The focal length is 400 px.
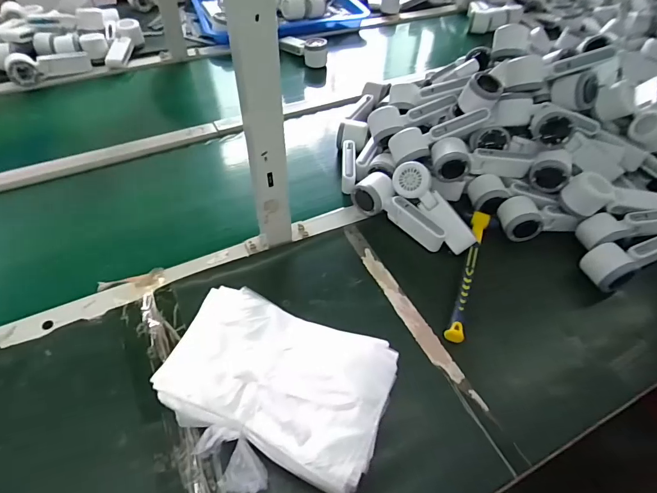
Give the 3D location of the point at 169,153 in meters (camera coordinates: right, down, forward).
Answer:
(-0.299, -0.175, 0.756)

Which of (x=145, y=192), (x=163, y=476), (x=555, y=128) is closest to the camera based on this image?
(x=163, y=476)

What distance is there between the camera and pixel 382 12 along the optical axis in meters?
1.215

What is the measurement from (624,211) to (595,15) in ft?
2.789

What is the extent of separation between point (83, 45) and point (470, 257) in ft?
3.255

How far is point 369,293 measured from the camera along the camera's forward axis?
576 millimetres

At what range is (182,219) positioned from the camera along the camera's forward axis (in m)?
0.695

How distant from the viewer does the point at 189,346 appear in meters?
0.447

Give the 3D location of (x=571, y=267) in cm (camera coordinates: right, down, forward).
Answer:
(36.9, 3.2, 61.0)

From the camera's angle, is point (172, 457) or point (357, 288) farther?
point (357, 288)

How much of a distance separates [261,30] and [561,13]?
1176 mm

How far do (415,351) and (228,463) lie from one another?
0.262 meters

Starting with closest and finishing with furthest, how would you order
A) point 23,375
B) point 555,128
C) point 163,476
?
1. point 163,476
2. point 23,375
3. point 555,128

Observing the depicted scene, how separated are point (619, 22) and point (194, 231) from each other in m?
1.223

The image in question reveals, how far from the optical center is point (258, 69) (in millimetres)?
406

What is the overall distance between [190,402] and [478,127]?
613mm

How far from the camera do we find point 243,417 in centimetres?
41.3

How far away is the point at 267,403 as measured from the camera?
0.412m

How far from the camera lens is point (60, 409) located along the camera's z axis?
1.526 feet

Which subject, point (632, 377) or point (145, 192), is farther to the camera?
point (145, 192)

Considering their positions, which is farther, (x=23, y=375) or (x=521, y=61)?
(x=521, y=61)

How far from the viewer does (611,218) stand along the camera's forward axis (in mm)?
592

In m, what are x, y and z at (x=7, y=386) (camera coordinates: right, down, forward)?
(-0.376, 0.164, 0.470)
